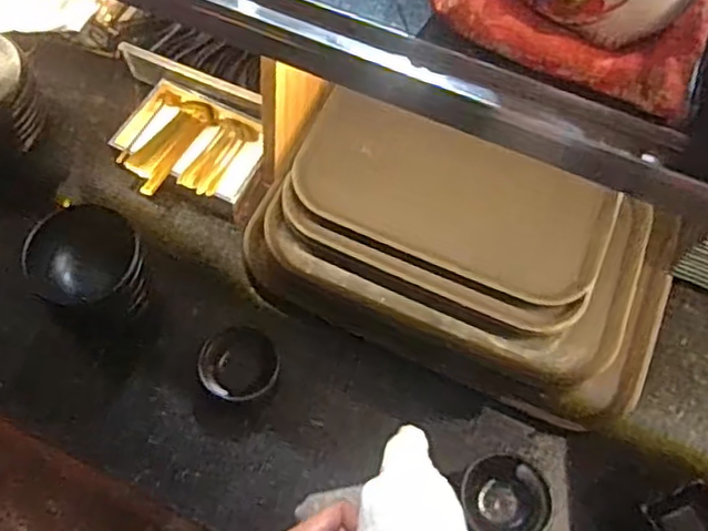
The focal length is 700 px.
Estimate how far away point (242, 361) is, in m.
0.711
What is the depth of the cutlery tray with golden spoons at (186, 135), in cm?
85.6
